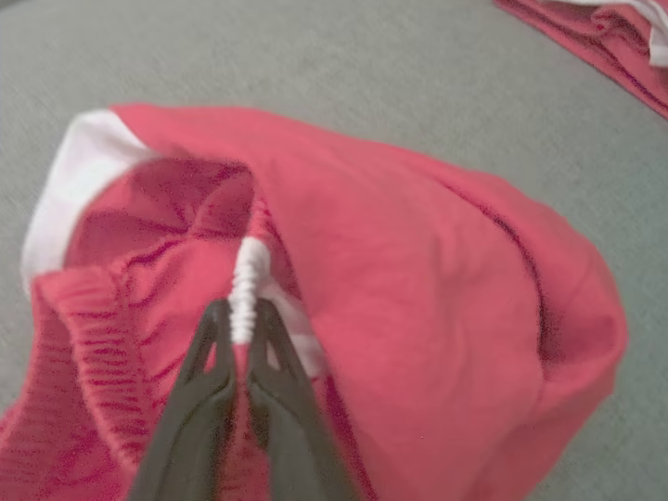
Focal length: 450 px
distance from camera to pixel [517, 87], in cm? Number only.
27.5
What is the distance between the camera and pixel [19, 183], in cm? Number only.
17.7
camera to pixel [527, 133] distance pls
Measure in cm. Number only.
25.6
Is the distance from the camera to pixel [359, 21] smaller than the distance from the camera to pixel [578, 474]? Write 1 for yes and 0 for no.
0
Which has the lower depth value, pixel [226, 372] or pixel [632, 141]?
pixel [226, 372]
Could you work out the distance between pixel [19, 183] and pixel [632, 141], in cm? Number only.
31.0
